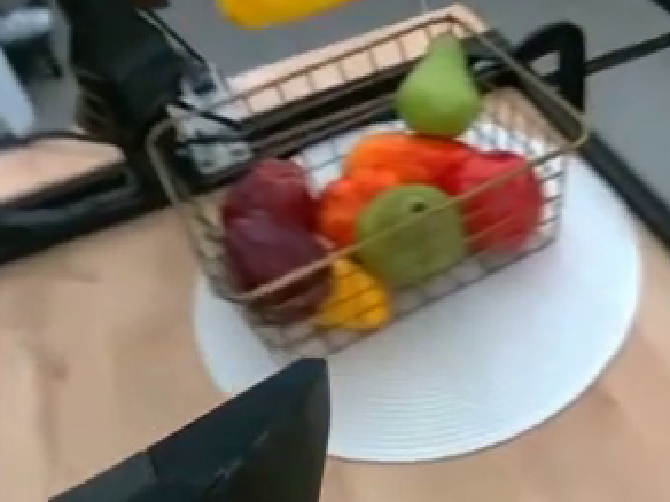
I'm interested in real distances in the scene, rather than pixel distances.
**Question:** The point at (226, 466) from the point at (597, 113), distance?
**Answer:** 209.9 cm

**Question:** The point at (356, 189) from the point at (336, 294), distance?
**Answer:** 10.1 cm

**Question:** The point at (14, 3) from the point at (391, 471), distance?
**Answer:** 259.1 cm

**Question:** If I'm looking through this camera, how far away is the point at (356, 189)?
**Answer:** 59.4 cm

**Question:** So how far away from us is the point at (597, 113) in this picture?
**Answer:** 199.3 cm

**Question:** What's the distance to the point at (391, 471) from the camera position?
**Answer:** 49.6 cm

